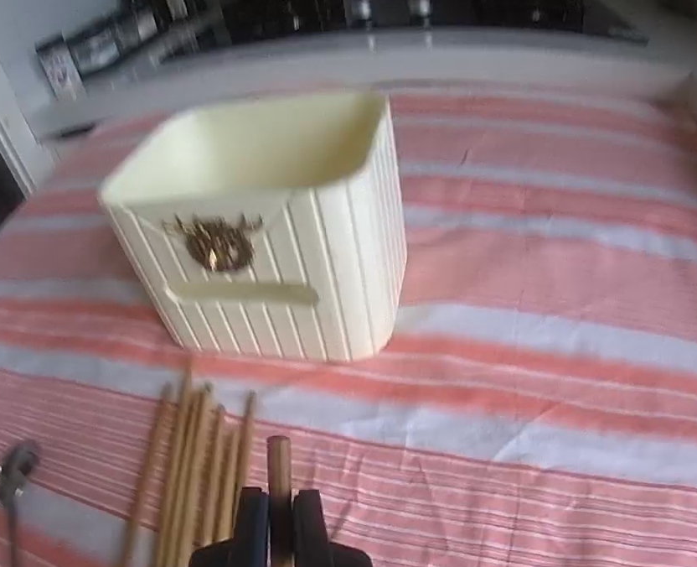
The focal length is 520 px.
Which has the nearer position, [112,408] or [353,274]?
[353,274]

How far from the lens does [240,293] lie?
0.292 metres

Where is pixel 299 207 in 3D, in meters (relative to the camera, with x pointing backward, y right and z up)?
(-0.243, -0.023, 0.036)

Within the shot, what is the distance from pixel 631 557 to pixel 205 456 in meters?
0.241

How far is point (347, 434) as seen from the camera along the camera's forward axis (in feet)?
0.916

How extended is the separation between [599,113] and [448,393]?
43.5cm

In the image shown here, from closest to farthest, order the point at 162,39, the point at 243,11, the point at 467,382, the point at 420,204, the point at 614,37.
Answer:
the point at 467,382
the point at 420,204
the point at 614,37
the point at 243,11
the point at 162,39

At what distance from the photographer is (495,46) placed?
585 mm

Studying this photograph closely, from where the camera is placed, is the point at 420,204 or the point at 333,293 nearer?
the point at 333,293

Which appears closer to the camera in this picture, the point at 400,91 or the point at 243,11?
the point at 400,91

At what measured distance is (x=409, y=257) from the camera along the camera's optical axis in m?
0.381

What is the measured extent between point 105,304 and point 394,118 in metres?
0.367

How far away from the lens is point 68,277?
0.434 m

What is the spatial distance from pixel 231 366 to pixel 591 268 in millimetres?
262

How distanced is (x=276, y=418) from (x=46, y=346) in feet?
0.732

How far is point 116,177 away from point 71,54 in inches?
26.74

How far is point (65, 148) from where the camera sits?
81.2 cm

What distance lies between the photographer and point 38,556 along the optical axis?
0.234 metres

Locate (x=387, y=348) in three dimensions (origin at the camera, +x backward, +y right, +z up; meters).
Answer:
(-0.320, 0.024, -0.040)

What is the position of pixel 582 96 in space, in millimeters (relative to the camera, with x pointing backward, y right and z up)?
(-565, 293, 238)

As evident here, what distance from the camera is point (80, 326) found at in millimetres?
379

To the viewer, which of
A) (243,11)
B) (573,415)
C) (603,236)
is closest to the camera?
(573,415)

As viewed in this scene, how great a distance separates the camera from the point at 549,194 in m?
0.419
